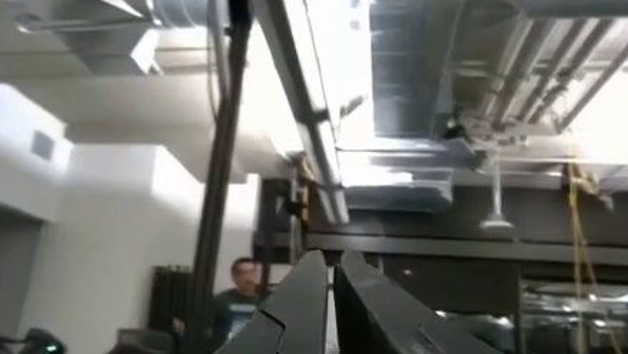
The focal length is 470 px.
farther of point (195, 318) and point (346, 327):
point (195, 318)
farther of point (406, 344) and point (349, 311):
point (349, 311)
point (348, 323) range from camera (meters):
0.09
lens-to-point (361, 304) distance (meters):
0.08
point (361, 285) depth from viewpoint (meters):
0.08
estimated 3D distance, point (361, 285) to point (346, 327) (meters):
0.01
direct distance point (348, 323)–point (361, 304) (meters):
0.01
3D distance between point (195, 318) and point (406, 344) (meters):
0.86
